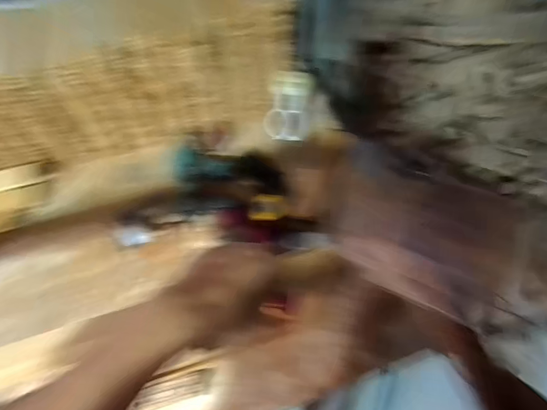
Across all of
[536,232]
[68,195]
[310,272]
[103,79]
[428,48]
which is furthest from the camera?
[536,232]

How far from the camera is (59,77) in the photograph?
0.727m

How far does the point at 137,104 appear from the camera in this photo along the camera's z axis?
852 millimetres

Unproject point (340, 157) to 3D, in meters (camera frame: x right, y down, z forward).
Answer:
(0.197, -0.142, 0.944)

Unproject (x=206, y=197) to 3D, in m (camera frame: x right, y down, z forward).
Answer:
(-0.189, -0.021, 0.868)

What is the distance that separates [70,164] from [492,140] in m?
1.521

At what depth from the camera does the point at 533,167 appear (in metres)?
1.187

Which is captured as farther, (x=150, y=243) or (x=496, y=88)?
(x=496, y=88)

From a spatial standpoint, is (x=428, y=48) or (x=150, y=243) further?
(x=428, y=48)

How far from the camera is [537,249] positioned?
65.26 inches

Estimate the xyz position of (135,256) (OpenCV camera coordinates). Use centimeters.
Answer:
(-34.4, 12.9, 76.3)

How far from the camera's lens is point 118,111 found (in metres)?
0.855

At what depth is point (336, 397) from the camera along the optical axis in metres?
1.286

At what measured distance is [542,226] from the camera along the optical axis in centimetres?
155.4

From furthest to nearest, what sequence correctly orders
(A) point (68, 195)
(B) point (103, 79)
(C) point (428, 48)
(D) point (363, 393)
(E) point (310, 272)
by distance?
(C) point (428, 48)
(D) point (363, 393)
(A) point (68, 195)
(B) point (103, 79)
(E) point (310, 272)

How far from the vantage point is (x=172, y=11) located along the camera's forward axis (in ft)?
2.514

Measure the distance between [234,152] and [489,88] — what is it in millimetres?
1031

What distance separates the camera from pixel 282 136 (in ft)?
2.473

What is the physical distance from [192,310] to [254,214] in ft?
1.895

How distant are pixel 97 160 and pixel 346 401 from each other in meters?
1.301

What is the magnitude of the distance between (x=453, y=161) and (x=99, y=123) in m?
1.432

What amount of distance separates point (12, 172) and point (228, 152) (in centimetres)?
62.8

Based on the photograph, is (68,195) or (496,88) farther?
(496,88)
